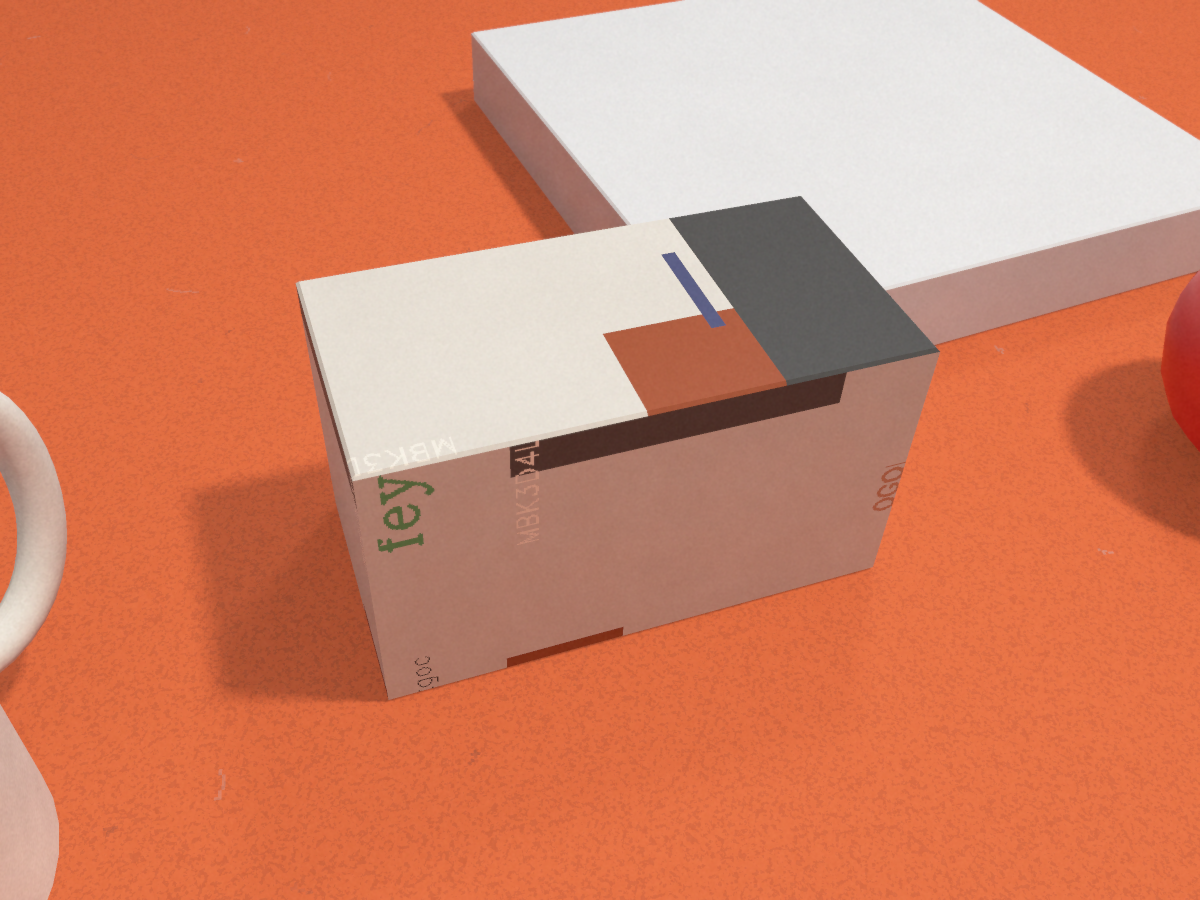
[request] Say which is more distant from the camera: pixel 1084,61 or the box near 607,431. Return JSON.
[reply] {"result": "pixel 1084,61"}
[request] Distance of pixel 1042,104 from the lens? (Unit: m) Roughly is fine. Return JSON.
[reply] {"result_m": 0.44}
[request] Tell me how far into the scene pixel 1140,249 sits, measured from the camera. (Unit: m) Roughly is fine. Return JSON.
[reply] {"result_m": 0.39}
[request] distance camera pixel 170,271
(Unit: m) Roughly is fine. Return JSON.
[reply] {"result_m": 0.39}
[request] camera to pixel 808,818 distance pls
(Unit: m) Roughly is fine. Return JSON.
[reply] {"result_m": 0.25}
